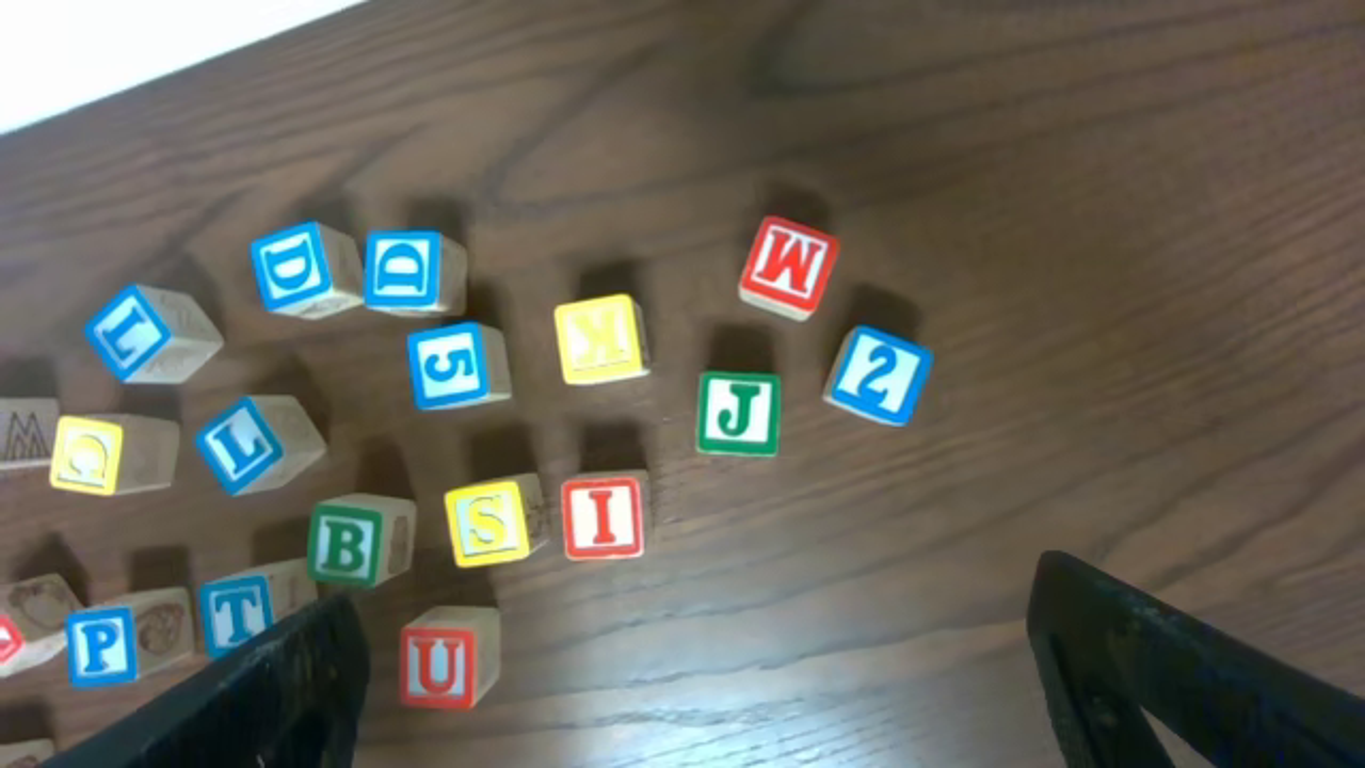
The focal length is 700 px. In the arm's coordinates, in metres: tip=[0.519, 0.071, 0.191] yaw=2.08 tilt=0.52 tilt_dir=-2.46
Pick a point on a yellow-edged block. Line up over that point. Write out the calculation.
Yellow-edged block: at (495, 510)
Spot straight below the gripper: (723, 505)
Offset right in the picture ~ -0.086 m
Offset up in the picture ~ -0.001 m
Picture right, in the arm's axes = (cos(yaw), sin(yaw)) = (cos(2.08), sin(2.08)) = (-0.487, 0.873)
Picture up, in the arm's axes = (-sin(yaw), cos(yaw)) = (-0.873, -0.487)
Move = offset right * picture right + offset up * picture up = -0.086 * (-0.487, 0.873) + (-0.001) * (-0.873, -0.487) = (0.043, -0.075) m
New position = tip + move = (0.519, 0.071) + (0.043, -0.075) = (0.562, -0.004) m
Distance to move = sqrt(0.043**2 + (-0.075)**2) = 0.086 m
Already lined up (within 0.02 m)? 0.086 >= 0.02, so no
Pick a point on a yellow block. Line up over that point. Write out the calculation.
Yellow block: at (88, 451)
Spot straight below the gripper: (723, 505)
Offset right in the picture ~ -0.262 m
Offset up in the picture ~ 0.019 m
Picture right, in the arm's axes = (cos(yaw), sin(yaw)) = (cos(2.08), sin(2.08)) = (-0.487, 0.873)
Picture up, in the arm's axes = (-sin(yaw), cos(yaw)) = (-0.873, -0.487)
Move = offset right * picture right + offset up * picture up = -0.262 * (-0.487, 0.873) + 0.019 * (-0.873, -0.487) = (0.111, -0.238) m
New position = tip + move = (0.519, 0.071) + (0.111, -0.238) = (0.630, -0.167) m
Distance to move = sqrt(0.111**2 + (-0.238)**2) = 0.263 m
Already lined up (within 0.02 m)? 0.263 >= 0.02, so no
